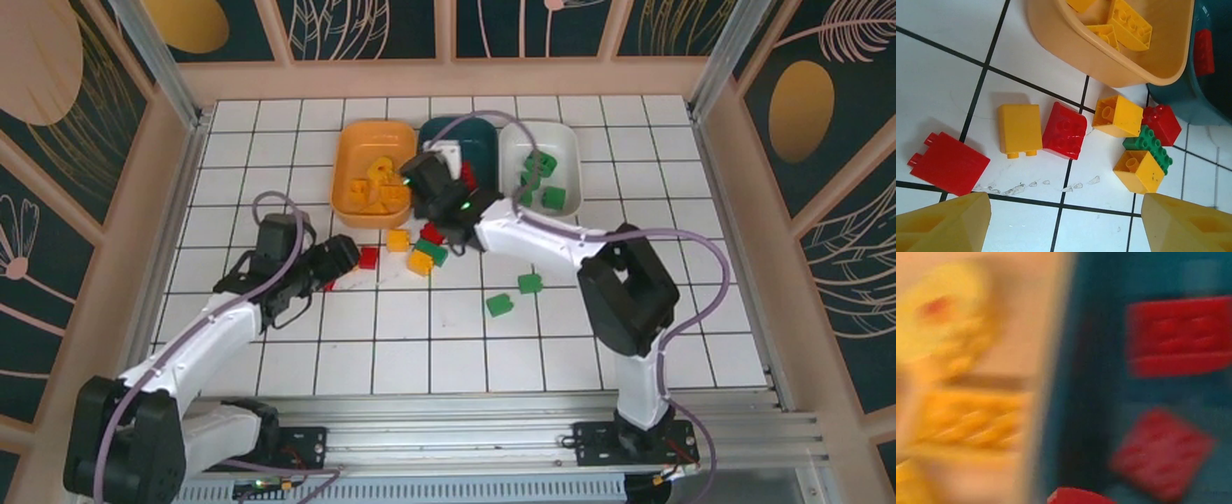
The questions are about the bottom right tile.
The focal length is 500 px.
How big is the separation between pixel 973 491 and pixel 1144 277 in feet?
0.479

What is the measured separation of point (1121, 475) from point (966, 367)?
9.9 centimetres

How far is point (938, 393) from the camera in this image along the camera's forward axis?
0.245 meters

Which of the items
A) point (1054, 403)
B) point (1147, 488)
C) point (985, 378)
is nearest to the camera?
point (1054, 403)

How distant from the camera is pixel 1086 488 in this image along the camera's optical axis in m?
0.209

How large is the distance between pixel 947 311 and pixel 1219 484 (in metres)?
0.156

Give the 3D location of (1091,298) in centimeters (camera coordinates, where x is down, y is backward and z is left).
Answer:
(-3.5, -22.1, -1.3)

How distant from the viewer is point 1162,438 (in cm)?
21.4

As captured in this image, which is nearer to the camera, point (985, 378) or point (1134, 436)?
point (1134, 436)

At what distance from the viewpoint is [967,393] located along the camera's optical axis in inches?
9.48

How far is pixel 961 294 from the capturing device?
0.255m

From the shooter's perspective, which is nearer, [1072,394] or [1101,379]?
[1072,394]

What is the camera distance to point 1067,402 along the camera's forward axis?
0.627 feet

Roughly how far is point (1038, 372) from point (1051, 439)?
1.14 inches

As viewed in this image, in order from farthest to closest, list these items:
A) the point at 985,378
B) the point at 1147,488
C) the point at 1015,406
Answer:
the point at 985,378
the point at 1015,406
the point at 1147,488

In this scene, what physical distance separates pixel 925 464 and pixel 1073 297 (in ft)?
0.386

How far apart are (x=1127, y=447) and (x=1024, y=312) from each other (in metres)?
0.107

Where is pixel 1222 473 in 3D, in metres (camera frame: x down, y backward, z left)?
(0.044, -0.220, -0.073)

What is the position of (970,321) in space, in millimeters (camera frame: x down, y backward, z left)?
(-28, -250, 46)

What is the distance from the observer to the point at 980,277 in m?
0.258

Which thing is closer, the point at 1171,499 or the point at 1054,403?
the point at 1054,403

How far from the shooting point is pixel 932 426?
0.239m

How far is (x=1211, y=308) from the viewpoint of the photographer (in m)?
0.234
